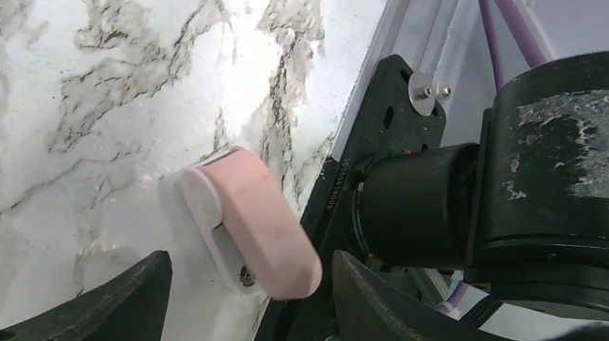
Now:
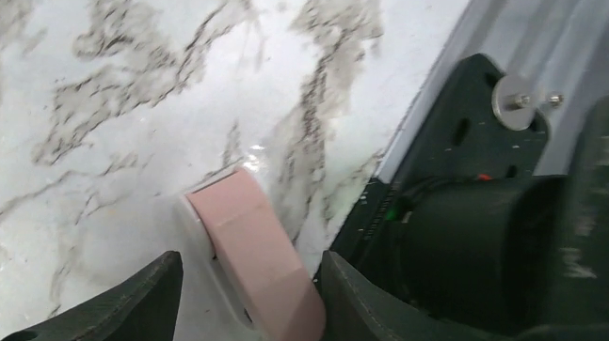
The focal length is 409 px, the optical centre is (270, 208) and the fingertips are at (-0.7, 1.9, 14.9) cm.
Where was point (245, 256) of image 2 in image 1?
[256, 218]
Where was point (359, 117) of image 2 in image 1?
[314, 106]
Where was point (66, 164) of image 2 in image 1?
[77, 152]
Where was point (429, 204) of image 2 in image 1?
[377, 174]
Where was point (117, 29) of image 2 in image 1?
[113, 24]
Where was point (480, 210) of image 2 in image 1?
[424, 172]
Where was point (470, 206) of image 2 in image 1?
[413, 171]
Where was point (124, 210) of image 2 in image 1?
[133, 194]
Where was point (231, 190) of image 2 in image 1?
[238, 162]
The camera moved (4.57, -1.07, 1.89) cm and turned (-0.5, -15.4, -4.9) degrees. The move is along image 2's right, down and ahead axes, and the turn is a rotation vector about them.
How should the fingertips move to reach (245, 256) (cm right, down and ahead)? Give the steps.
Match in image 1: (256, 218)
Lens distortion: small
Corrected for the turn = (256, 218) rotated by (0.5, 15.4, 4.9) degrees = (367, 218)
Shift in x = 367 − 245 = 122 px
Pixels from centre = 367 − 270 = 97 px
Depth = (focal length × move right − pixels from centre × move ahead) / shift = (409 × 4.57 − 97 × 1.89) / 122 = (1869.13 − 183.33) / 122 = 1685.8 / 122 = 13.8 cm
Right of the camera = (x − centre x) × depth / focal length = (245 − 270) × 13.8 / 409 = -0.8 cm
Down from the camera = (y − centre y) × depth / focal length = (256 − 208) × 13.8 / 409 = 1.6 cm
Offset = (right, down, depth) − fingertips = (-0.8, 1.6, 13.8) − (-0.7, 1.9, 14.9) = (-0.1, -0.3, -1.1) cm
Would closing now pinch that exact spot? yes
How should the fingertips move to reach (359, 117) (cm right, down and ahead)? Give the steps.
Match in image 1: (314, 106)
Lens distortion: small
Corrected for the turn = (314, 106) rotated by (0.5, 15.4, 4.9) degrees = (441, 104)
Shift in x = 441 − 359 = 82 px
Pixels from centre = 441 − 270 = 171 px
Depth = (focal length × move right − pixels from centre × move ahead) / shift = (409 × 4.57 − 171 × 1.89) / 82 = (1869.13 − 323.19) / 82 = 1545.94 / 82 = 18.9 cm
Right of the camera = (x − centre x) × depth / focal length = (359 − 270) × 18.9 / 409 = 4.1 cm
Down from the camera = (y − centre y) × depth / focal length = (117 − 208) × 18.9 / 409 = -4.2 cm
Offset = (right, down, depth) − fingertips = (4.1, -4.2, 18.9) − (-0.7, 1.9, 14.9) = (4.8, -6.1, 4.0) cm
Would closing now pinch that exact spot? no
